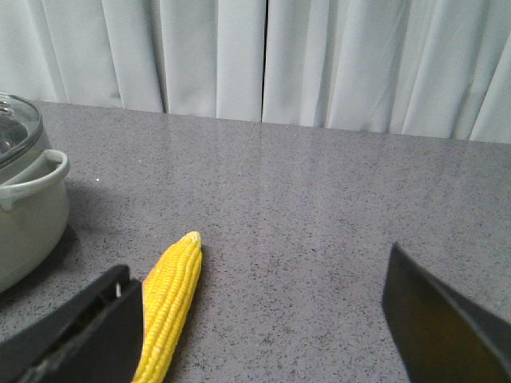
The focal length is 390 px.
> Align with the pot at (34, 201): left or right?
left
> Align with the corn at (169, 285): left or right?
left
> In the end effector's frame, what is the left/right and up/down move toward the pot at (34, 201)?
210 millimetres to the left and 77 millimetres down
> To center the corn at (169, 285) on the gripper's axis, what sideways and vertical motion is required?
78 millimetres to the left and 136 millimetres down
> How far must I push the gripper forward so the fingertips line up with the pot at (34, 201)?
244 millimetres
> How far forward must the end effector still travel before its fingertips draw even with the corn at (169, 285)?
195 millimetres
